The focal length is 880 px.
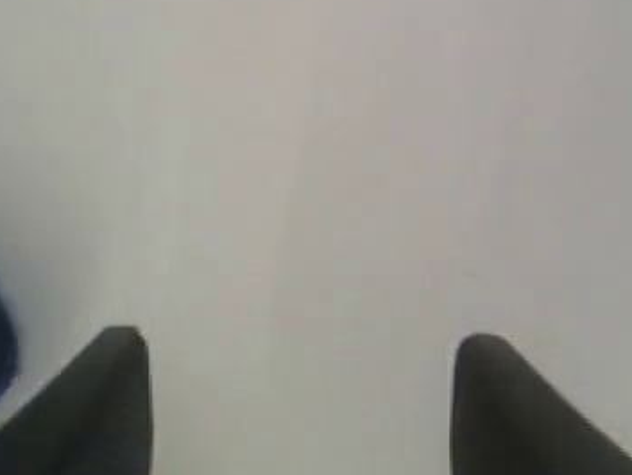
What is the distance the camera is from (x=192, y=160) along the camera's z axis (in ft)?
0.533

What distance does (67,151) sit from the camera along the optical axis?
0.157m

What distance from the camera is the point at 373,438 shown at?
18.3cm

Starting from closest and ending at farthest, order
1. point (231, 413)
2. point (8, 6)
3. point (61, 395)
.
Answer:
point (61, 395) < point (8, 6) < point (231, 413)

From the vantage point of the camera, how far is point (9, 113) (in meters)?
0.154

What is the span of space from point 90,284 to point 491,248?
0.079 meters

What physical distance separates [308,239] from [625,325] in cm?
7.1

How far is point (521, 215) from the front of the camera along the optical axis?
0.585 feet

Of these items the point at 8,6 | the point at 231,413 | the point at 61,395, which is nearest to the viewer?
the point at 61,395

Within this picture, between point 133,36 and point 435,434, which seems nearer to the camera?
point 133,36

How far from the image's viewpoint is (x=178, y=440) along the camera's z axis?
175 mm

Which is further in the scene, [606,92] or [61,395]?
[606,92]

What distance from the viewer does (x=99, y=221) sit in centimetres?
16.2

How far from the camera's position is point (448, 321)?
0.180 meters

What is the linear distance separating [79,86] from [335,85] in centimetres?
4.7

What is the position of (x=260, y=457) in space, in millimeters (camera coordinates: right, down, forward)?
(-11, 43, 179)

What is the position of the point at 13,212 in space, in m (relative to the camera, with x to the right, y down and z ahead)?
(-0.054, -0.005, 0.158)

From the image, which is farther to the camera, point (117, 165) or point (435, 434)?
point (435, 434)

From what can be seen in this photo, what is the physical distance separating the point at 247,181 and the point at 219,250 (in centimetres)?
1.4

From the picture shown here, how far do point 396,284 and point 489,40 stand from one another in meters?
0.051

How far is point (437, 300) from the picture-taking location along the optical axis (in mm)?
179

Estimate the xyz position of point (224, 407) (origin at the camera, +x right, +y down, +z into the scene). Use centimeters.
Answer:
(-1.8, 3.3, 17.5)

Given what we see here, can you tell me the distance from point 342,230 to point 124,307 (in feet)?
0.144
